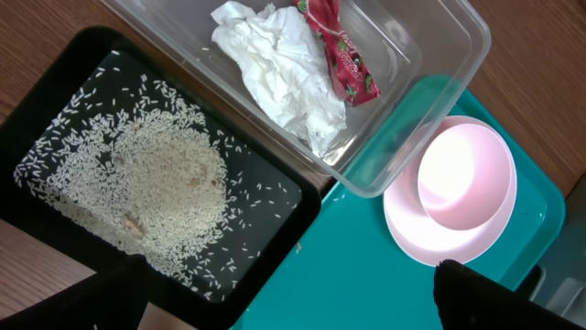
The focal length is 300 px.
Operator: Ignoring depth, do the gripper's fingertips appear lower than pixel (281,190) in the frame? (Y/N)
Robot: Y
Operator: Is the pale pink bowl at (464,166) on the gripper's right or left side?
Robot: Right
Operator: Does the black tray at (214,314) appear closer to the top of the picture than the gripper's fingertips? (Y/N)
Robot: N
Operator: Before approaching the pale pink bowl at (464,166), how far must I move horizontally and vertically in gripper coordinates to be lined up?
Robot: Right: 217 millimetres, down: 94 millimetres
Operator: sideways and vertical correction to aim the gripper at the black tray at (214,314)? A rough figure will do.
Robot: Left: 88 millimetres, down: 223 millimetres
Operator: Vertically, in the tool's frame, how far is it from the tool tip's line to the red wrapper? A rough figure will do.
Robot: Up: 14 millimetres
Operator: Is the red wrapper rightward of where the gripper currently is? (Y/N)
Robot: Y
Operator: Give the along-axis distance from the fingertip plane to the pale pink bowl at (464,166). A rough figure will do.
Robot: 268 millimetres
